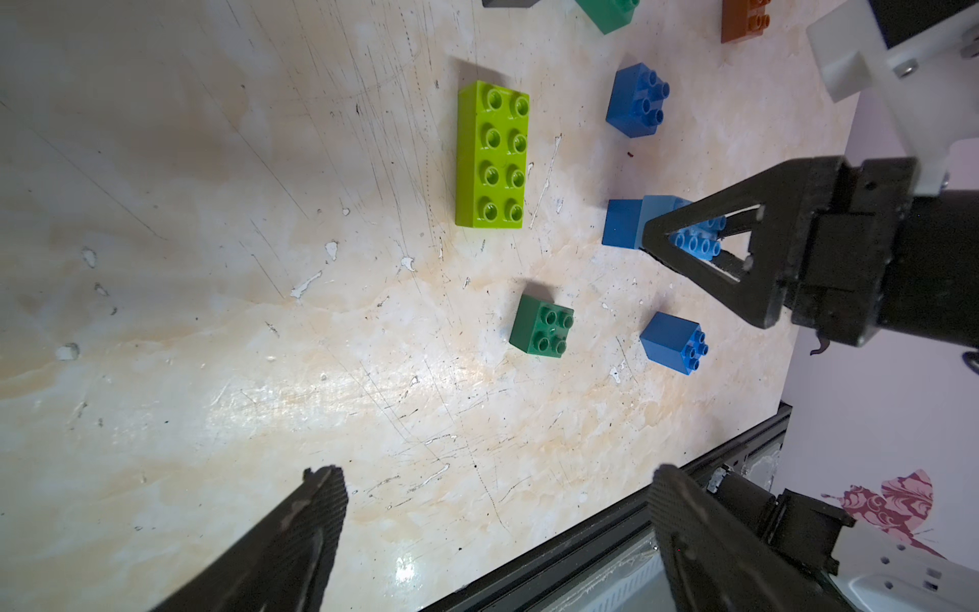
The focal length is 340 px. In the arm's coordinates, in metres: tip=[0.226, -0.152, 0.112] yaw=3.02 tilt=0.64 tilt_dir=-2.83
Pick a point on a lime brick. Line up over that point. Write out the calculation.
Lime brick: pixel (491, 154)
Going straight down, the gripper lands at: (384, 361)
Offset right in the picture ≈ 0.053 m
Offset up in the picture ≈ 0.096 m
Picture right, in the arm's axes = (cos(yaw), sin(yaw)) = (cos(3.02), sin(3.02)) = (-0.993, 0.121)
Picture up, in the arm's axes = (-sin(yaw), cos(yaw)) = (-0.121, -0.993)
Move = offset right · picture right + offset up · picture up = 0.053 · (-0.993, 0.121) + 0.096 · (-0.121, -0.993) = (-0.064, -0.089) m
Target = tip + move = (0.226, -0.152) + (-0.064, -0.089) = (0.162, -0.241) m
Distance to move = √((-0.064)² + (-0.089)²) = 0.110 m
Lined up before moving (within 0.02 m)? 0.110 ≥ 0.02, so no
